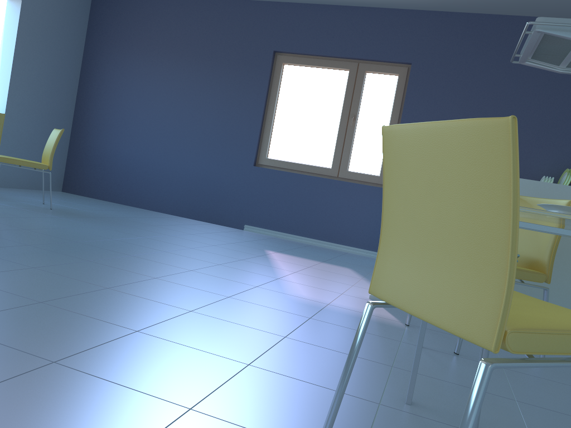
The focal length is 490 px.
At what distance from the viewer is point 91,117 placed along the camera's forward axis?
6054mm

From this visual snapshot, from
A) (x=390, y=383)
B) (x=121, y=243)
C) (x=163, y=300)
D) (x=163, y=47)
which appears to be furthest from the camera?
(x=163, y=47)

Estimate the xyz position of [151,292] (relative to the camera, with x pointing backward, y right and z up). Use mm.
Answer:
(-2078, -561, -332)

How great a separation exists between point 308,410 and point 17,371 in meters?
0.69

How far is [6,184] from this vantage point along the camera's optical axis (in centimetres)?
539

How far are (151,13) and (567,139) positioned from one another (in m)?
4.65

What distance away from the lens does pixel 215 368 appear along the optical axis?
1.38 m

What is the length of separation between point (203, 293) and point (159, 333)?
64 centimetres

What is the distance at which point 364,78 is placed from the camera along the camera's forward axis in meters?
5.10

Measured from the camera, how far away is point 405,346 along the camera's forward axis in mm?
1947

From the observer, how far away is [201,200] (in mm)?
5594

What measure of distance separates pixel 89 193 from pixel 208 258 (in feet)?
11.5

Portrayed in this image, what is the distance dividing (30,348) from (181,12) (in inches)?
203

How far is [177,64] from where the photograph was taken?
224 inches

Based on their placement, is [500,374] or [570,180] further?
[570,180]

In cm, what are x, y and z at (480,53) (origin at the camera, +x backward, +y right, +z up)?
(-470, 186, 153)

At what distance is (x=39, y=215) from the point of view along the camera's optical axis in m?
3.77

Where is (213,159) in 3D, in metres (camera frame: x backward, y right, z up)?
(-5.55, -0.81, 0.62)

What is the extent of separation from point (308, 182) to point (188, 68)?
1943 millimetres

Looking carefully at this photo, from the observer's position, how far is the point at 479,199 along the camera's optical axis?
81 cm

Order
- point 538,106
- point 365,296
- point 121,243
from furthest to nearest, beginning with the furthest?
point 538,106, point 121,243, point 365,296

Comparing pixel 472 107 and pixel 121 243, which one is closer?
pixel 121 243

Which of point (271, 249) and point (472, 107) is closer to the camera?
point (271, 249)
